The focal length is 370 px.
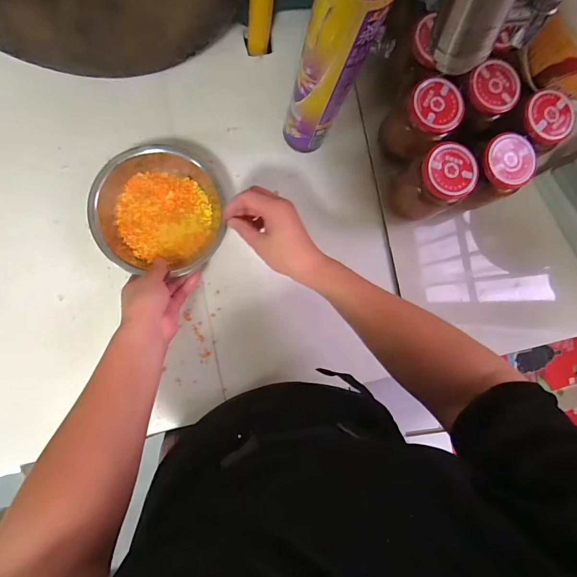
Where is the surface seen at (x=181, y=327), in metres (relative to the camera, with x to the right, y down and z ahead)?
(-0.154, 0.056, 0.526)

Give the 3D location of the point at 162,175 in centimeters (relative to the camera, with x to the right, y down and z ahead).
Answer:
(-17.9, -16.0, 51.8)

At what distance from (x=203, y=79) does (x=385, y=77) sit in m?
0.271

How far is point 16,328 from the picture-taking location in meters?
0.493

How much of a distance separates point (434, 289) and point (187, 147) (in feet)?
5.764

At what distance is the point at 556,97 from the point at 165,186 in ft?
1.789

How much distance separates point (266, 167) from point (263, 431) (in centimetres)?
38.2

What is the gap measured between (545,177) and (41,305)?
2.558 ft

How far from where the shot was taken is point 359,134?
586 millimetres

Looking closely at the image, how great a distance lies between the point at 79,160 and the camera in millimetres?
522

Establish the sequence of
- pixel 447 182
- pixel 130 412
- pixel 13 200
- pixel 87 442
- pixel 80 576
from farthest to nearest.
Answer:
pixel 13 200, pixel 447 182, pixel 130 412, pixel 87 442, pixel 80 576

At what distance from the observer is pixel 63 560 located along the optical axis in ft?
0.803

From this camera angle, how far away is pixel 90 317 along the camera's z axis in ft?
1.658

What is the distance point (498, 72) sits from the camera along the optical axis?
471mm

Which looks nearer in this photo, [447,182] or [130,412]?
[130,412]

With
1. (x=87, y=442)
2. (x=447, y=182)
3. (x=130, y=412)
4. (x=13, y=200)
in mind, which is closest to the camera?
(x=87, y=442)

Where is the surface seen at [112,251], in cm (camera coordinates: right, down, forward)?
(-23.1, -4.8, 47.9)

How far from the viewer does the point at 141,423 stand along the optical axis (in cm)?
34.0

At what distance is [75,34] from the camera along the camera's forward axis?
0.445 meters

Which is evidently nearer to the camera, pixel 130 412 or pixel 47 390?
pixel 130 412

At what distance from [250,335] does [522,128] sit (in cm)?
47.0

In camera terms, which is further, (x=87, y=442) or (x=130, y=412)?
(x=130, y=412)

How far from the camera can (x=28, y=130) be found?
513mm
